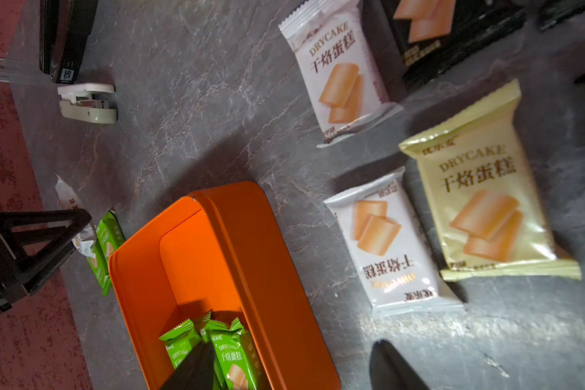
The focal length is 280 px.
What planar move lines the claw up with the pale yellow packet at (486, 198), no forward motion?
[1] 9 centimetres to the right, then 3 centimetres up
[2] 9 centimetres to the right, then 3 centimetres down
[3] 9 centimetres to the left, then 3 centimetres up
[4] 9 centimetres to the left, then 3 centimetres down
[1] 9 centimetres to the right, then 3 centimetres up
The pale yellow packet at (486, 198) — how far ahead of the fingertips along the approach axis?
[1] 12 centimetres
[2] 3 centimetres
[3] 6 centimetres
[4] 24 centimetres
[3] 6 centimetres
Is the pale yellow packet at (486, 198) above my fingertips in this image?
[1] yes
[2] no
[1] yes
